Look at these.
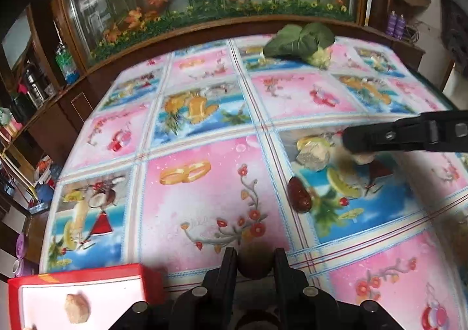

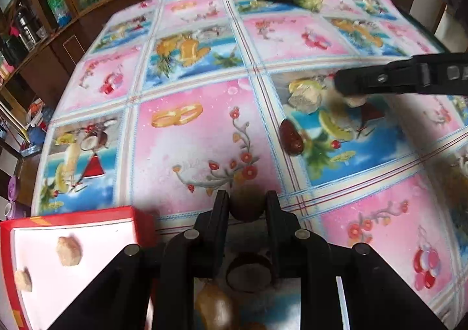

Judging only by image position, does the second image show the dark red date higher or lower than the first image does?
higher
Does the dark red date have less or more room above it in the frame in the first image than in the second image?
more
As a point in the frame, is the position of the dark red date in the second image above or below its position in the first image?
above
